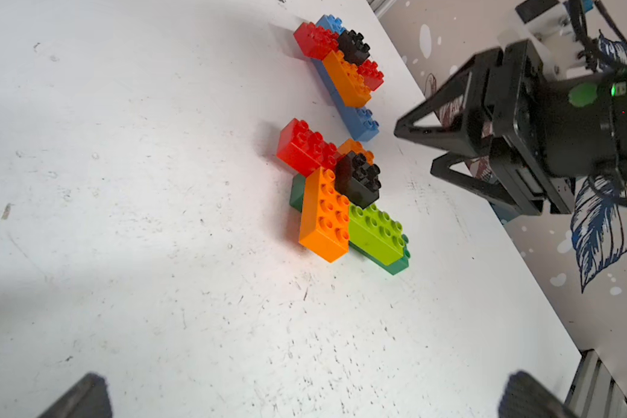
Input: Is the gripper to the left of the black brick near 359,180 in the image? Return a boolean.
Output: true
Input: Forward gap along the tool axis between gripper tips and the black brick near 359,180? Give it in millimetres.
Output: 217 millimetres along the approach axis.
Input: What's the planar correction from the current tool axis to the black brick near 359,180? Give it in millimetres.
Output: Move the gripper 43 millimetres to the right and 69 millimetres down.
